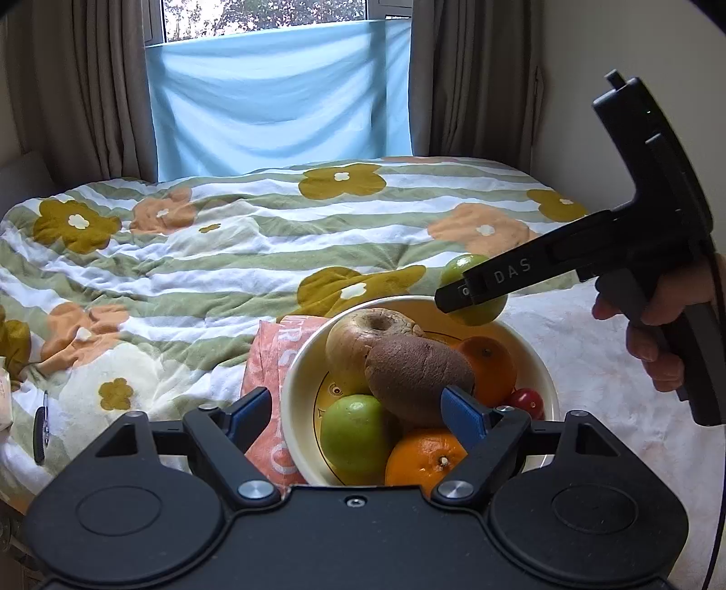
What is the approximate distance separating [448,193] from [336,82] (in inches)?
29.17

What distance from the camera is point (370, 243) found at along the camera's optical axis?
2.475 feet

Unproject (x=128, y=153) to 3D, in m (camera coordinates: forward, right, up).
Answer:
(1.039, -0.935, 0.669)

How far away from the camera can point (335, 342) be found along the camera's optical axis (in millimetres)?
225

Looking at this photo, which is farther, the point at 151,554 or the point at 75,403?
the point at 75,403

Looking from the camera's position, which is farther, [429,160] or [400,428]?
[429,160]

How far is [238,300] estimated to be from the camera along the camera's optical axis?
649 millimetres

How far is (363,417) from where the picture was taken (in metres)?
0.193

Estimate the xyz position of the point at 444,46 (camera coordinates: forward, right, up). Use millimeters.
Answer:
(986, 351, 1064)

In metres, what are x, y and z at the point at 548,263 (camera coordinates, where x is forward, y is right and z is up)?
(0.133, 0.086, 0.023)

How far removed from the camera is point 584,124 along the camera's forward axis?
2.917 feet

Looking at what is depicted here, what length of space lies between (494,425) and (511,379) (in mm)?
144

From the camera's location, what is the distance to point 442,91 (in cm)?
113.7

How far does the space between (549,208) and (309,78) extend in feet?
3.436

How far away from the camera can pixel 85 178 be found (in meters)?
0.972

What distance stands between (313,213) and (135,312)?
20.02 inches

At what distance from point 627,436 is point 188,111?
161.1 cm

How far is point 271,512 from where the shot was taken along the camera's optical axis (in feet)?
0.183

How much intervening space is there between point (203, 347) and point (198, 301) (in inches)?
5.65

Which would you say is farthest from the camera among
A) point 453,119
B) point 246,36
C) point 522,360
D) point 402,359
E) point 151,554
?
point 453,119

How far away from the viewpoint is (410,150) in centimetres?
141.1

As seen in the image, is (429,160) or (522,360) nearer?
(522,360)

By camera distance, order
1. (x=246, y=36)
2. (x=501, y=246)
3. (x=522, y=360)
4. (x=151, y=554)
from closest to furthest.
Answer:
1. (x=151, y=554)
2. (x=522, y=360)
3. (x=501, y=246)
4. (x=246, y=36)
